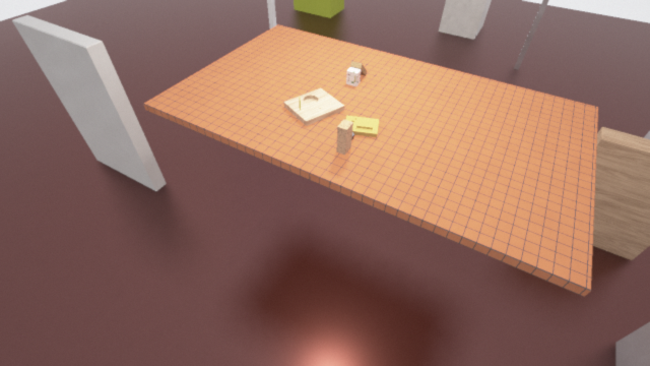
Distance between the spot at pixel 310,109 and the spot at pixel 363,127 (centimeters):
18.8 centimeters
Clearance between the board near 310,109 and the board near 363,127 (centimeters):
4.3 centimeters
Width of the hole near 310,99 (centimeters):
5.3 centimeters
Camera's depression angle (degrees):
46°
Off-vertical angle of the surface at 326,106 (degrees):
89°
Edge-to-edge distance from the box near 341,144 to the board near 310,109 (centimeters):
13.8 centimeters
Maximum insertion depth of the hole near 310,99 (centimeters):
1.4 centimeters
